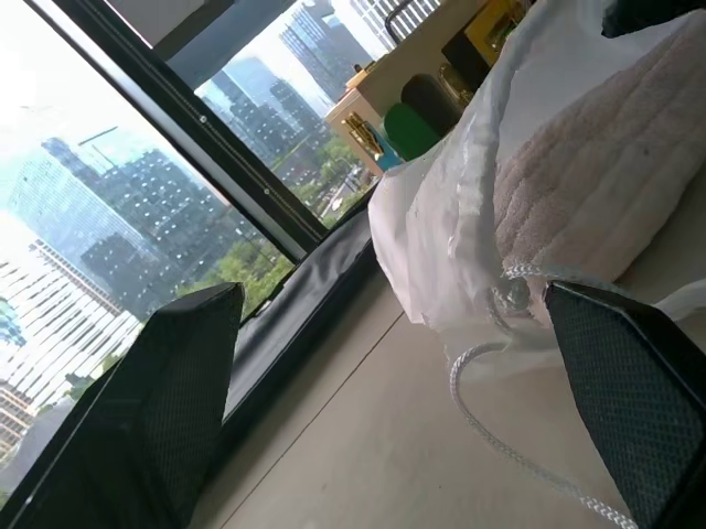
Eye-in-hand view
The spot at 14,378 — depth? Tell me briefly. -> 117.5 centimetres, roughly.
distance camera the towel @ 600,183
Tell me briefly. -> About 15.3 centimetres.
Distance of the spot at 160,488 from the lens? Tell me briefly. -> 6.4 centimetres, roughly.
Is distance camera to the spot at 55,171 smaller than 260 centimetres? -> Yes.
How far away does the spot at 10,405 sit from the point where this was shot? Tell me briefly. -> It's roughly 115.8 centimetres from the lens.
